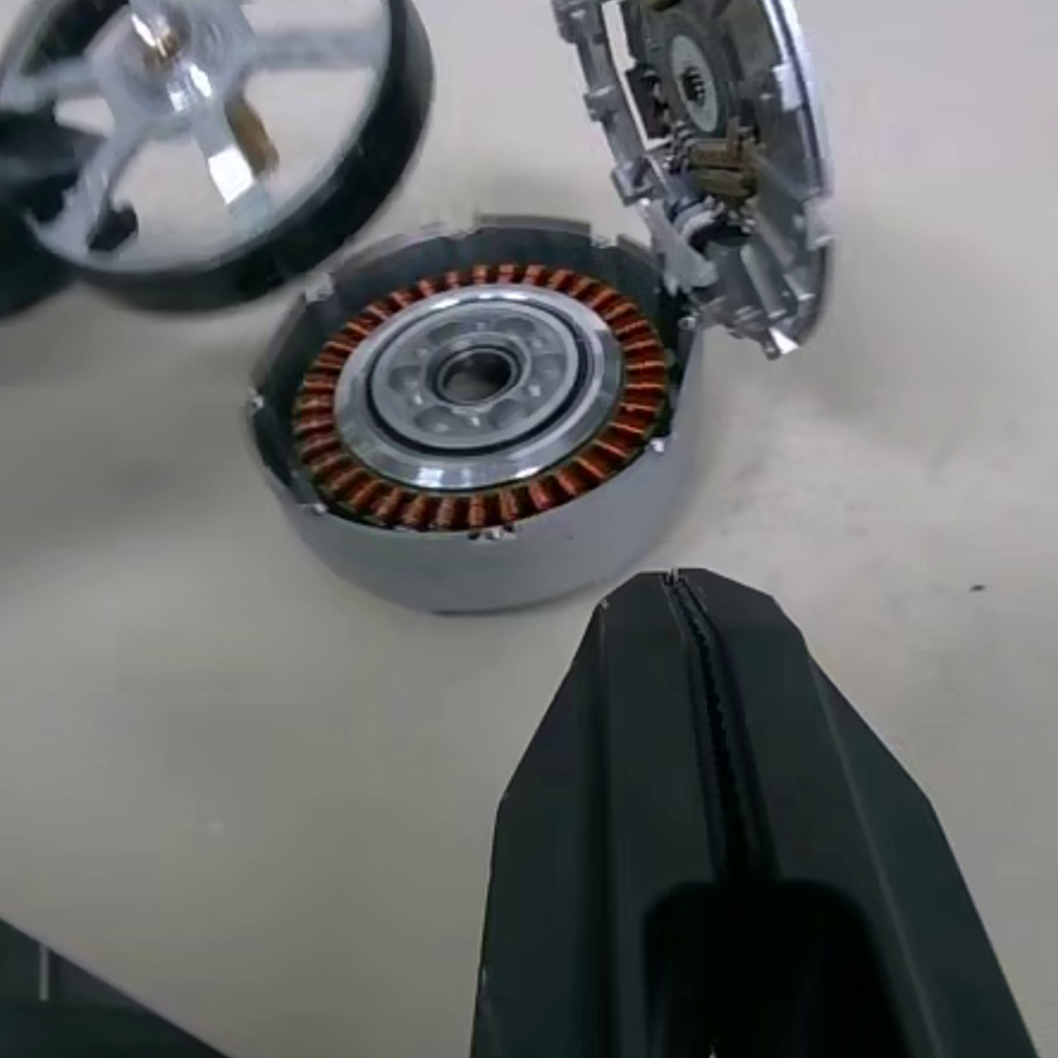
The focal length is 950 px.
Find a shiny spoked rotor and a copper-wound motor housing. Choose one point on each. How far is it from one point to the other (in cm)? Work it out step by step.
Shiny spoked rotor: at (161, 53), depth ≈ 17.1 cm
Copper-wound motor housing: at (454, 512), depth ≈ 17.7 cm
Offset in the image plane ≈ 9.9 cm
Depth offset = 17.7 - 17.1 = 0.6 cm
Straight-line distance = √(offset in the image plane² + depth offset²) = √(9.9² + 0.6²) = 9.9 cm
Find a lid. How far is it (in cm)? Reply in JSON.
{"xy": [708, 118], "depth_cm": 15.7}
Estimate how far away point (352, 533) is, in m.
0.170
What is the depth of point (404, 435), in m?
0.186
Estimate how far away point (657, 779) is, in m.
0.064
